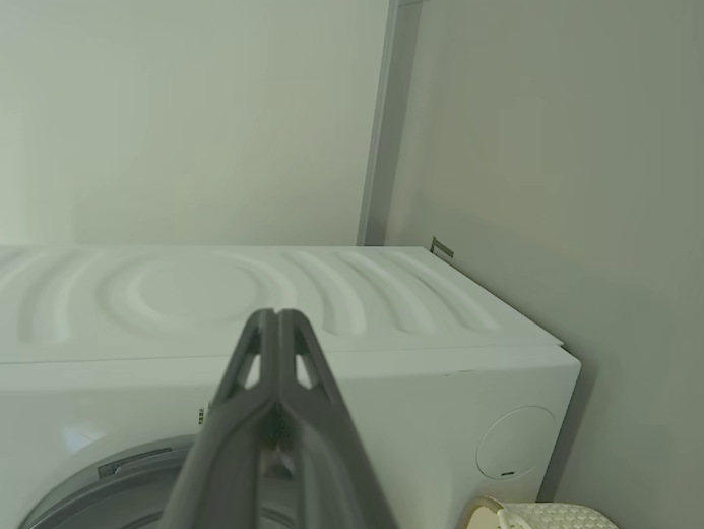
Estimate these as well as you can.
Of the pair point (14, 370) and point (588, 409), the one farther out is point (588, 409).
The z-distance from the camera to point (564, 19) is 69 centimeters.
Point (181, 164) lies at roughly 93 centimeters from the camera.
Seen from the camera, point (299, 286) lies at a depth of 68 centimeters.
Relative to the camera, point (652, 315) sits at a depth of 53 centimeters.
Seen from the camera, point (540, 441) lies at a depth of 58 centimeters.
